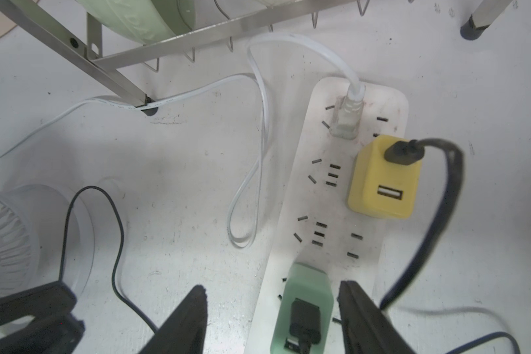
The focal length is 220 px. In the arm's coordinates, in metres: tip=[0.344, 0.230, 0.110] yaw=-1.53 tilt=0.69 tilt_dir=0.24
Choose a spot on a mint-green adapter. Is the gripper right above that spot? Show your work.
Mint-green adapter: at (305, 287)
Going straight down, the gripper lands at: (273, 250)
Error right in the picture ≈ 0.022 m
Error up in the picture ≈ -0.013 m
Picture right, in the arm's axes = (cos(yaw), sin(yaw)) = (cos(-1.53), sin(-1.53)) = (0.041, -0.999)
Picture up, in the arm's axes = (-sin(yaw), cos(yaw)) = (0.999, 0.041)
Move = error right * picture right + error up * picture up = 0.022 * (0.041, -0.999) + (-0.013) * (0.999, 0.041) = (-0.012, -0.023) m
Goal = tip + move = (0.344, 0.230) + (-0.012, -0.023) = (0.332, 0.207) m
Length of the move = sqrt((-0.012)^2 + (-0.023)^2) = 0.026 m
Lined up (within 0.02 m)? 0.026 >= 0.02, so no
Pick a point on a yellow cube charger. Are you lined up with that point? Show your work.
Yellow cube charger: at (379, 181)
Going straight down, the gripper lands at: (273, 250)
Error right in the picture ≈ 0.067 m
Error up in the picture ≈ 0.047 m
Picture right, in the arm's axes = (cos(yaw), sin(yaw)) = (cos(-1.53), sin(-1.53)) = (0.041, -0.999)
Picture up, in the arm's axes = (-sin(yaw), cos(yaw)) = (0.999, 0.041)
Move = error right * picture right + error up * picture up = 0.067 * (0.041, -0.999) + 0.047 * (0.999, 0.041) = (0.050, -0.065) m
Goal = tip + move = (0.344, 0.230) + (0.050, -0.065) = (0.394, 0.165) m
Length of the move = sqrt(0.050^2 + (-0.065)^2) = 0.082 m
Lined up (within 0.02 m)? 0.082 >= 0.02, so no
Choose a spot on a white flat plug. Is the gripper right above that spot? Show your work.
White flat plug: at (347, 116)
Going straight down, the gripper lands at: (273, 250)
Error right in the picture ≈ 0.061 m
Error up in the picture ≈ 0.100 m
Picture right, in the arm's axes = (cos(yaw), sin(yaw)) = (cos(-1.53), sin(-1.53)) = (0.041, -0.999)
Picture up, in the arm's axes = (-sin(yaw), cos(yaw)) = (0.999, 0.041)
Move = error right * picture right + error up * picture up = 0.061 * (0.041, -0.999) + 0.100 * (0.999, 0.041) = (0.102, -0.057) m
Goal = tip + move = (0.344, 0.230) + (0.102, -0.057) = (0.446, 0.173) m
Length of the move = sqrt(0.102^2 + (-0.057)^2) = 0.117 m
Lined up (within 0.02 m)? 0.117 >= 0.02, so no
